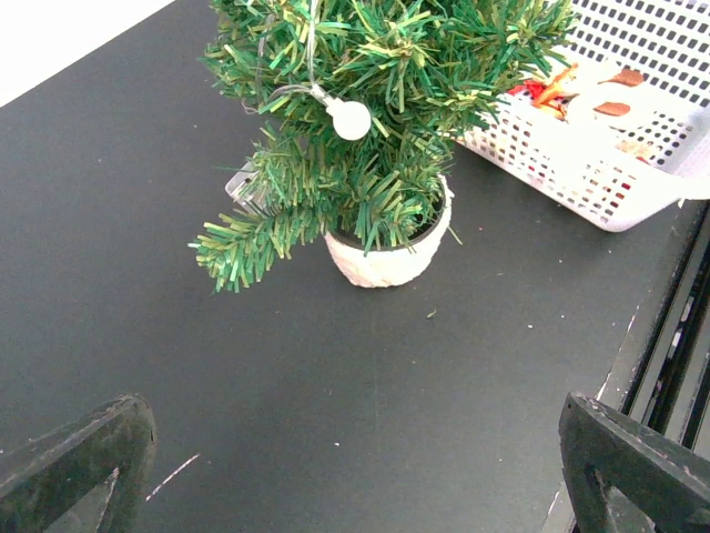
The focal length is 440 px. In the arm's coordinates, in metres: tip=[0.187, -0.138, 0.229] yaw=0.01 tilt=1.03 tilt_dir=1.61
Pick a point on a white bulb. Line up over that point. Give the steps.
White bulb: at (351, 116)
Where the gripper would land: (374, 509)
Error right in the picture ≈ -0.006 m
Error up in the picture ≈ 0.125 m
Picture right, in the arm's axes = (cos(yaw), sin(yaw)) = (cos(0.01), sin(0.01)) = (1.000, 0.010)
Picture up, in the arm's axes = (-sin(yaw), cos(yaw)) = (-0.010, 1.000)
Move = error right * picture right + error up * picture up = -0.006 * (1.000, 0.010) + 0.125 * (-0.010, 1.000) = (-0.007, 0.125) m
Goal = tip + move = (0.187, -0.138) + (-0.007, 0.125) = (0.180, -0.013) m
Distance to move = sqrt((-0.007)^2 + 0.125^2) = 0.125 m
Already lined up (within 0.02 m)? 0.125 >= 0.02, so no
